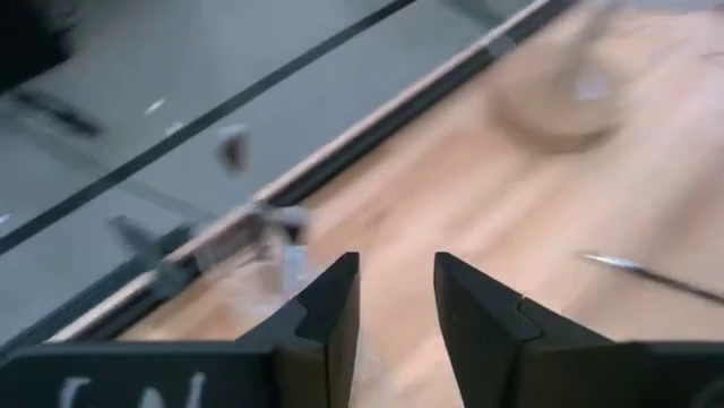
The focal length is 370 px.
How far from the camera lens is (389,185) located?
1.275 ft

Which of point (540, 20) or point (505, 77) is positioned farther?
point (540, 20)

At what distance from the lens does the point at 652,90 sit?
0.427 metres

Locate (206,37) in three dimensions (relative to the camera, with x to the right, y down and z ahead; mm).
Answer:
(-769, -819, 1762)

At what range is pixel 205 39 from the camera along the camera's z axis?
175.9 cm

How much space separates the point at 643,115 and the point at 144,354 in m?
0.520

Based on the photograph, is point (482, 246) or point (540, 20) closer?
point (482, 246)

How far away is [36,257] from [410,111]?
60.54 inches

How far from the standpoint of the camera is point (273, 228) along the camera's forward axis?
0.371 metres

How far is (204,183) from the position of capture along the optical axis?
1404 millimetres

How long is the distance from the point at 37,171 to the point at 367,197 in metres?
1.707

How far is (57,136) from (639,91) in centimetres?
197.2

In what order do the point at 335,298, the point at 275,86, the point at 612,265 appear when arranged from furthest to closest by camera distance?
the point at 275,86 → the point at 612,265 → the point at 335,298

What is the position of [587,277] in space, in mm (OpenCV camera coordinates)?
(205, 64, 335)

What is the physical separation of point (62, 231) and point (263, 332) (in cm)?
168.6

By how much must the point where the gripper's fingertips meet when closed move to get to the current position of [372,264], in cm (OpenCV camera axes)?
(-0.3, 3.6, 24.1)

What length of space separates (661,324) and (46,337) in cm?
54.0

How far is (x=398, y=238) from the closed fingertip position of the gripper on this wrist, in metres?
0.253

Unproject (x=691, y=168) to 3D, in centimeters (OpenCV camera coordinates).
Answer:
(34.2, -4.0, 37.9)

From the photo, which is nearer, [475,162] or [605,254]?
[605,254]

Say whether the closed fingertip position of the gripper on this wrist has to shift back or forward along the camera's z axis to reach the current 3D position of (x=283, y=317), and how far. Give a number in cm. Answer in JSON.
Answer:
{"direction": "back", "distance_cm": 4.2}

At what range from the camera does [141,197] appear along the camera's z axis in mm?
1387

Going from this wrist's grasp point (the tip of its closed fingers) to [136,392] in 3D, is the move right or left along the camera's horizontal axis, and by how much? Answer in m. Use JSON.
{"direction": "left", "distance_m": 0.033}

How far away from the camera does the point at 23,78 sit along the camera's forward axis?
1.662 m

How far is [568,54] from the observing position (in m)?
0.416

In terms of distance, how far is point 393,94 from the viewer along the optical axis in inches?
61.36

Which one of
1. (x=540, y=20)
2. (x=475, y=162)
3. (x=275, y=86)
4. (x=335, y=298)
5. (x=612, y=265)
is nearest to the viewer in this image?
(x=335, y=298)
